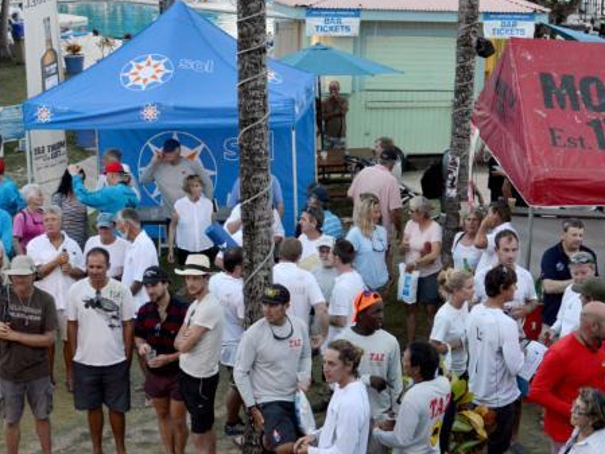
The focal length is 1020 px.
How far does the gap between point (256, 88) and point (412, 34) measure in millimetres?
11084

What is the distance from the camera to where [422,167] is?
58.7ft

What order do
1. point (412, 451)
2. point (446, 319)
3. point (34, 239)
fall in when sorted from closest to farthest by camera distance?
1. point (412, 451)
2. point (446, 319)
3. point (34, 239)

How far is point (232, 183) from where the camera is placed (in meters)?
13.9

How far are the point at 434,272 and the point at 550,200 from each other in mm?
2331

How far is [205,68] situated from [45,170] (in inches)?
116

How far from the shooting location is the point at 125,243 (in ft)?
29.7

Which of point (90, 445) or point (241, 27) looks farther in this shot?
point (90, 445)

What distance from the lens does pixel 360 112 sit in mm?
17477

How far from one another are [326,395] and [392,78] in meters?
9.61

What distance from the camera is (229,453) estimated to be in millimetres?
8003

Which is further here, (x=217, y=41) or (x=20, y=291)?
(x=217, y=41)

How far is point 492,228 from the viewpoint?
8.86m

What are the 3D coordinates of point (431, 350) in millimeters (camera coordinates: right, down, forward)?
(745, 714, 5852)

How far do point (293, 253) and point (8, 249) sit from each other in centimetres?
307

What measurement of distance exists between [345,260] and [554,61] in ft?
7.63

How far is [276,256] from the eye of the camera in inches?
339

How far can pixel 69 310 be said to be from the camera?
7537 mm

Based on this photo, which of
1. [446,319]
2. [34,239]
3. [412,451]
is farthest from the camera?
[34,239]

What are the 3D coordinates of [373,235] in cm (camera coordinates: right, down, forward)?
(65, 7, 932)

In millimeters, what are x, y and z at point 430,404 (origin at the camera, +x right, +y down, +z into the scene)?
(730, 1015, 5790)

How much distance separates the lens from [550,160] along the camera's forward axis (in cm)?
742
